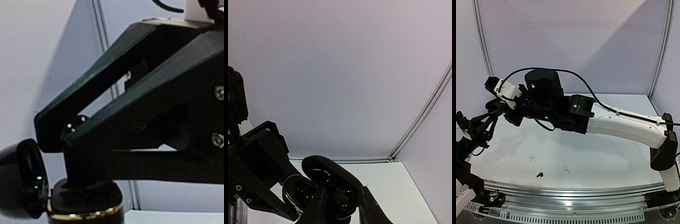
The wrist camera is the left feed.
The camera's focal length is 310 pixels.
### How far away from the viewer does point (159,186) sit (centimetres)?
109.1 cm.

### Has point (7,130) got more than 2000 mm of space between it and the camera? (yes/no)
No.

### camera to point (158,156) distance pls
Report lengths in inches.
4.7 in.

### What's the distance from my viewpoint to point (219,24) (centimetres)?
14.1 cm.

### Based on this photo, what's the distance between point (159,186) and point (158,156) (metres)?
1.015 m.

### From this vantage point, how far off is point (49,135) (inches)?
4.8 in.

